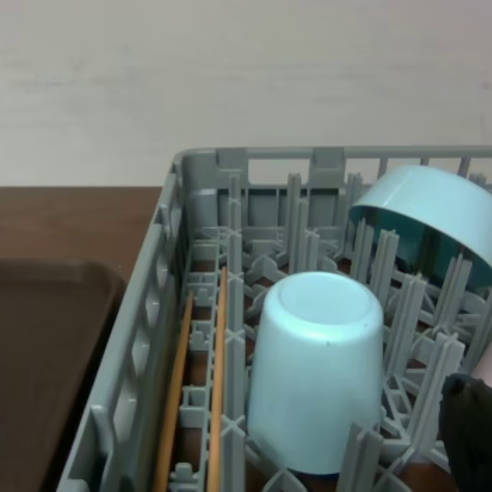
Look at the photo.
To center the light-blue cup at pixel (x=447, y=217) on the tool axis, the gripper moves 6.3 inches right and 1.3 inches down.
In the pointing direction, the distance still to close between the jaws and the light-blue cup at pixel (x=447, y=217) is 8.3 inches.
